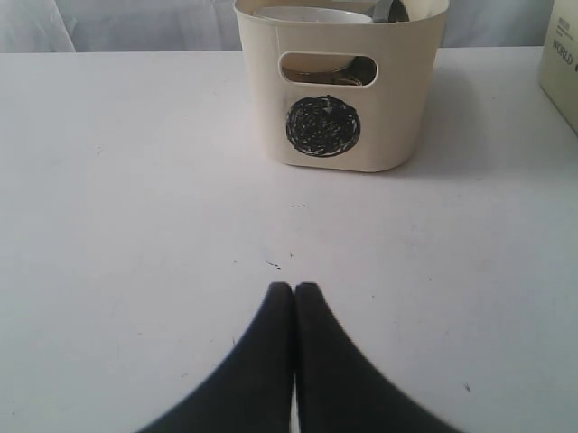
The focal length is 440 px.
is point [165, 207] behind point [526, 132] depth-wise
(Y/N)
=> N
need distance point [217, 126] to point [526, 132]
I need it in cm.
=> 33.3
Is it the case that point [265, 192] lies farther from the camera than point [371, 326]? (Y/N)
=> Y
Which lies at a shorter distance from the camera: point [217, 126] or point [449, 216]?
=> point [449, 216]
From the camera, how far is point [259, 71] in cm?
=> 37.3
